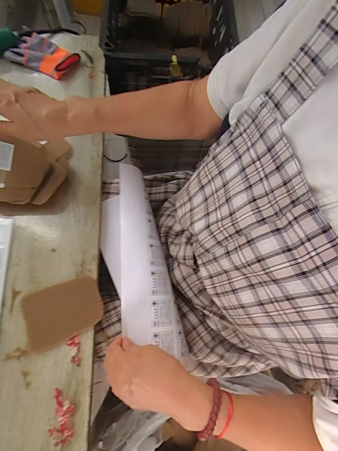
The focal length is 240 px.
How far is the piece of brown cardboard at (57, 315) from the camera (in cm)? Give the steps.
Endpoints: (25, 326), (102, 302)
Actual size ≈ 13.3 cm
Size in the image = √((102 − 25)² + (326 − 302)²) = 81 px
Distance from the camera = focal length × actual size / size in the image = 240 × 13.3 / 81 = 39.4 cm
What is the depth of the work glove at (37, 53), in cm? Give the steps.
Endpoints: (3, 53), (80, 60)
Actual size ≈ 17.2 cm
Size in the image = √((80 − 3)² + (60 − 53)²) = 77 px
Distance from the camera = focal length × actual size / size in the image = 240 × 17.2 / 77 = 53.6 cm
